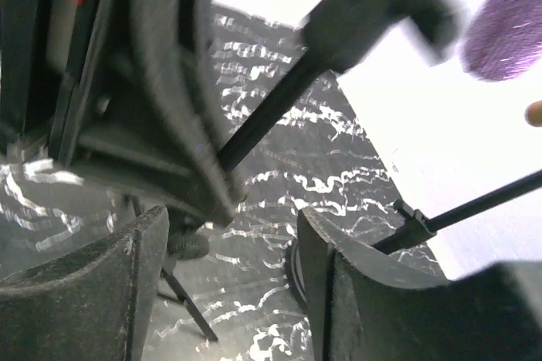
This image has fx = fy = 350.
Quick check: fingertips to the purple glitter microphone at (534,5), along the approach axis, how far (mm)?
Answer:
59 millimeters.
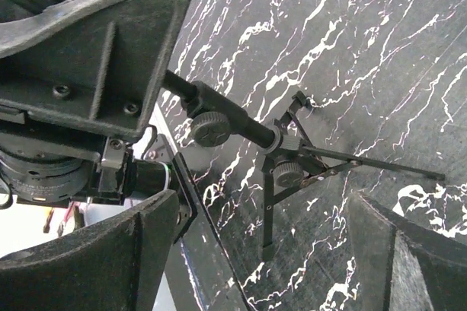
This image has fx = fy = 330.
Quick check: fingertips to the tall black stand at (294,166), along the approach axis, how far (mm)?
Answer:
62 millimeters.
